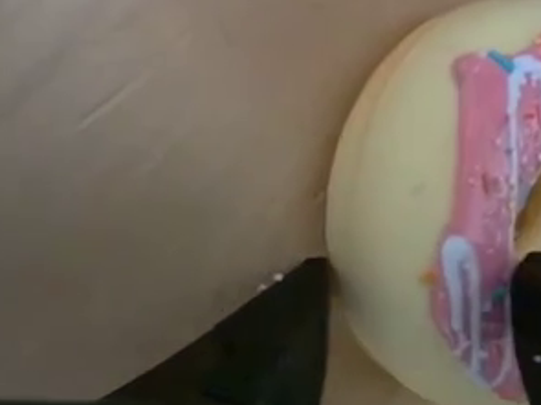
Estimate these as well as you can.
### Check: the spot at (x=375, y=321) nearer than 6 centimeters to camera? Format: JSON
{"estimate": false}

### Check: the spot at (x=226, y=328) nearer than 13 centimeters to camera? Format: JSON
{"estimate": true}

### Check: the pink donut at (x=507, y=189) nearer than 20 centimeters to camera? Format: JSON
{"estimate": true}

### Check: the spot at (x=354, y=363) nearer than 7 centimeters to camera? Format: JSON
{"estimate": false}

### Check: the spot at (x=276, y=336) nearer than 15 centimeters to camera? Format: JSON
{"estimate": true}

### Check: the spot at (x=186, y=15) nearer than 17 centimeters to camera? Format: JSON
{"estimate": true}

